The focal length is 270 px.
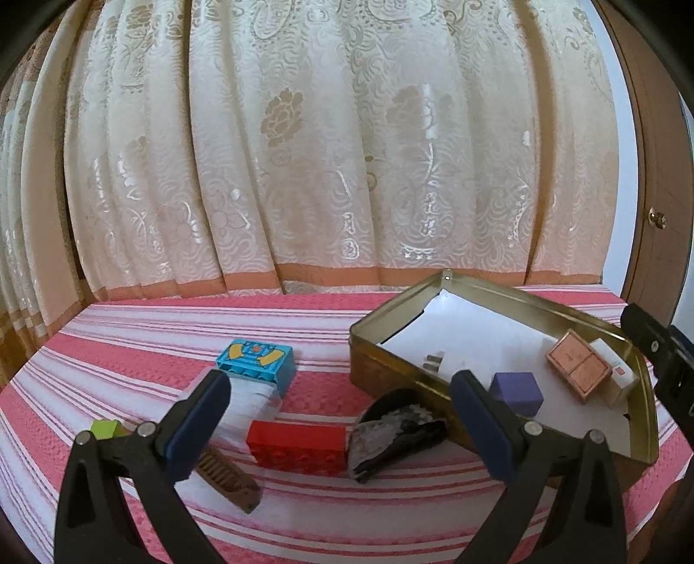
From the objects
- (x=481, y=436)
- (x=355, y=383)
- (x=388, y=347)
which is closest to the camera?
(x=481, y=436)

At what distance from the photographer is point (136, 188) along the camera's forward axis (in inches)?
12.71

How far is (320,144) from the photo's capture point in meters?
0.298

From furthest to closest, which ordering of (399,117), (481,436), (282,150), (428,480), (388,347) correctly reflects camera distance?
(282,150) → (399,117) → (388,347) → (428,480) → (481,436)

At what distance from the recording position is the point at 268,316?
35.0 cm

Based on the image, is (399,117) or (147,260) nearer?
(399,117)

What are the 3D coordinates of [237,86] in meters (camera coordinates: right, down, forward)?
(-0.151, -0.312, 0.280)

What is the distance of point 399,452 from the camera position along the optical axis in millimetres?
144

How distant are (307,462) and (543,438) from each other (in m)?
0.137

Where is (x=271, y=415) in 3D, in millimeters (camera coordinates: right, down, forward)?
(-54, 95, 191)

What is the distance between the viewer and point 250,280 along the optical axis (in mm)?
397

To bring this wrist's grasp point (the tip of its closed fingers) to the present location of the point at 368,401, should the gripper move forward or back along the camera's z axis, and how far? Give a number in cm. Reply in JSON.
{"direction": "forward", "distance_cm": 8.2}

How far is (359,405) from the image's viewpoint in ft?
0.686

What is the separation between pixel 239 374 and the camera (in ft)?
0.716

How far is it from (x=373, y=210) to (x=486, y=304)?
20.3 cm

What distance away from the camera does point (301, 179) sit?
33.6 centimetres

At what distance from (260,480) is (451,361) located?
20.0 cm

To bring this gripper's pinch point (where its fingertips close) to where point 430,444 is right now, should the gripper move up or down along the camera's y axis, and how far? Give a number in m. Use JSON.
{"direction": "down", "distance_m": 0.068}

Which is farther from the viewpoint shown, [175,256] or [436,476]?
[175,256]

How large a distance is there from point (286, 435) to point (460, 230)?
34.7cm

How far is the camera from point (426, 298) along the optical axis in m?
0.325

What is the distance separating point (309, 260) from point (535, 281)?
403mm

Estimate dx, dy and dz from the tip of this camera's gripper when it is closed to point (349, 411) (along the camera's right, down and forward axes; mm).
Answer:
(8, 59, 73)

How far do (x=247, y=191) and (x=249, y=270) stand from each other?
0.392 feet

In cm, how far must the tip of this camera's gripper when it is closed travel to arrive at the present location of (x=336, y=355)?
14.4

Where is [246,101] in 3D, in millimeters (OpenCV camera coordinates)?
(-139, -293, 301)

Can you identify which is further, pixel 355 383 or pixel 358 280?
pixel 358 280
